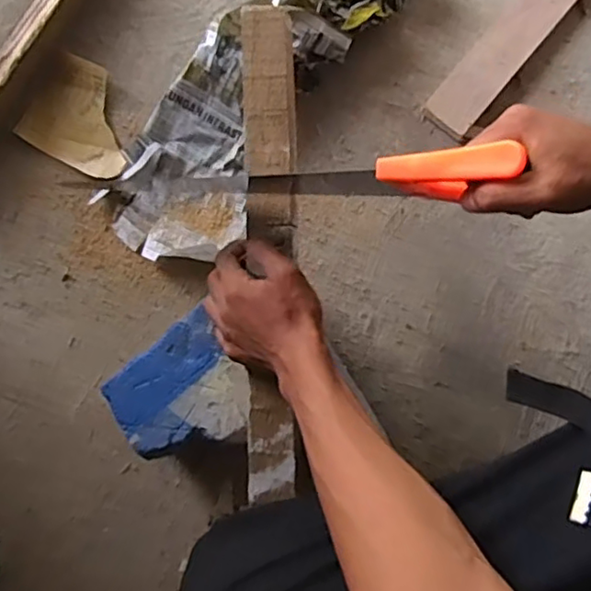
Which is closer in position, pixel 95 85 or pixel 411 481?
pixel 411 481

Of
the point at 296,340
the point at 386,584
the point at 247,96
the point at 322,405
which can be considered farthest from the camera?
the point at 247,96

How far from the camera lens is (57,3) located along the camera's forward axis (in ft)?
2.254

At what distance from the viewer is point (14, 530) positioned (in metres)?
0.676

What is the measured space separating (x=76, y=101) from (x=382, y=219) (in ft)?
1.228

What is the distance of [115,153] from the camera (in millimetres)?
705

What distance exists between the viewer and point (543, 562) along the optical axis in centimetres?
38.3

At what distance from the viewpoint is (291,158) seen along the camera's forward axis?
54.9 cm

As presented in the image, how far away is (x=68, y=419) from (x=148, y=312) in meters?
0.137

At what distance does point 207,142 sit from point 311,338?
311mm

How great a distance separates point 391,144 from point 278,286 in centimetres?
27.9

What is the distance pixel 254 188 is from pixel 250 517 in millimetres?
270

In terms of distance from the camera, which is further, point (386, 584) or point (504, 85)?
point (504, 85)

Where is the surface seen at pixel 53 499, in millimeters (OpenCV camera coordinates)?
(-246, 206, 677)

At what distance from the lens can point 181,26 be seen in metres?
0.721

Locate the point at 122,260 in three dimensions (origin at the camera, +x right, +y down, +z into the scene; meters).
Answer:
(-0.190, -0.040, 0.698)

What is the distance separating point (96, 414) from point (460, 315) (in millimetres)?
404

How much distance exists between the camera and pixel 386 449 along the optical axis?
410mm

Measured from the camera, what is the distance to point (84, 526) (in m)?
0.674

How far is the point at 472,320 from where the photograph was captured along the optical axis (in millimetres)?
677

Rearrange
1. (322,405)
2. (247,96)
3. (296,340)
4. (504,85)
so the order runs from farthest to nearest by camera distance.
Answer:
(504,85) > (247,96) > (296,340) > (322,405)

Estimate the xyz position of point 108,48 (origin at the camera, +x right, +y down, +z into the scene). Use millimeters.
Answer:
(-218, -289, 714)

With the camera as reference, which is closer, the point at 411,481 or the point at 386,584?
the point at 386,584
